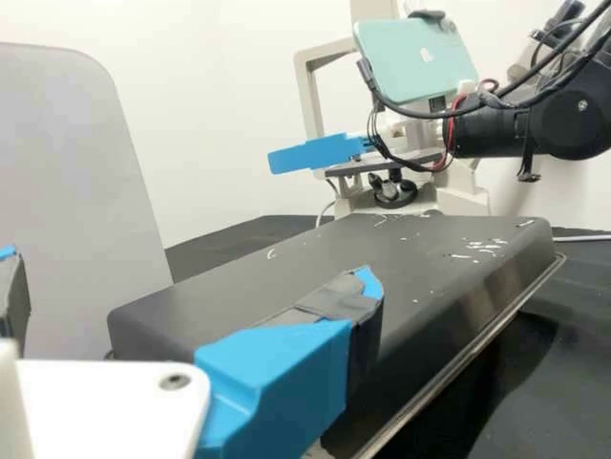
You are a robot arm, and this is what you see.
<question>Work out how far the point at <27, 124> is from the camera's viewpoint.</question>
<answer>approx. 34.3 cm</answer>
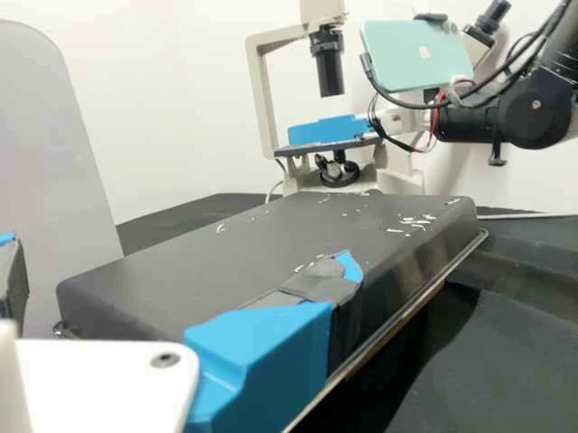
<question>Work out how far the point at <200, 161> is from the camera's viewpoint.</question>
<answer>approx. 118.0 cm</answer>
